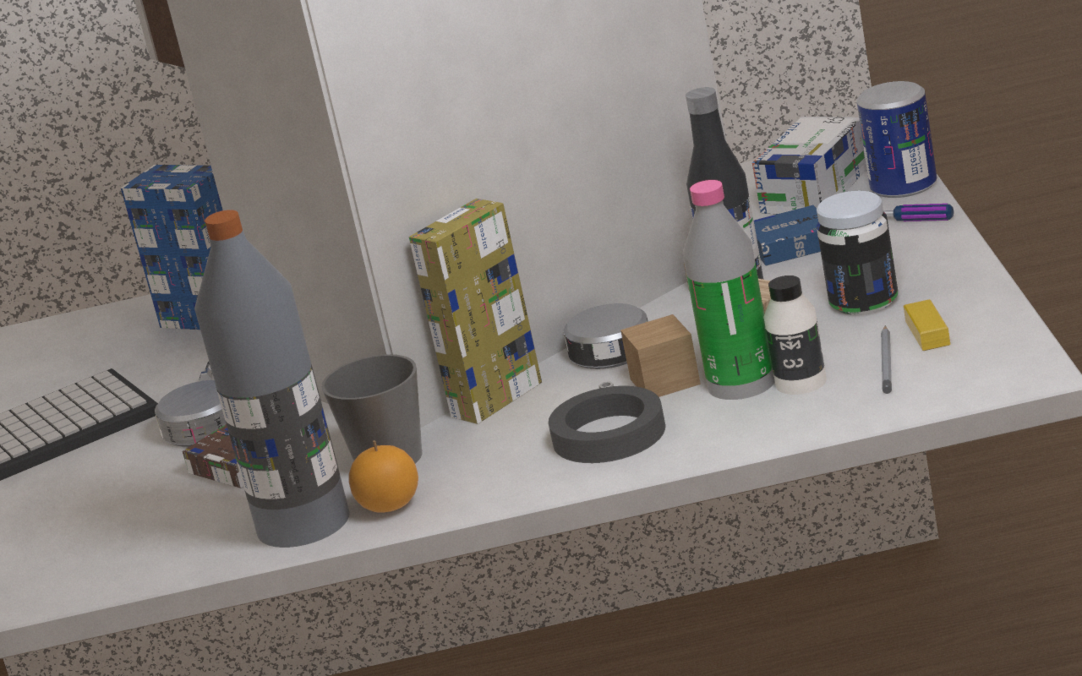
In this picture, how far from the camera is the box near (x=476, y=309)?
1. 2.46 metres
2. 1.44 metres
=> 1
How far off is the cup near (x=376, y=403) from point (x=532, y=317)?
1. 0.25 metres
2. 0.37 metres
3. 0.54 metres
=> 1
The cup near (x=376, y=403) — depth?
1. 6.59 metres
2. 2.38 metres
3. 1.43 metres
4. 3.96 metres
=> 2
Give me the depth of the screwdriver near (x=921, y=212).
1. 1.36 metres
2. 2.71 metres
=> 2
How far away from the viewer does point (x=248, y=500) sit?
1. 4.14 metres
2. 2.34 metres
=> 2
What distance separates the can near (x=189, y=413) from the camera?
1. 6.18 metres
2. 3.97 metres
3. 2.55 metres
=> 3
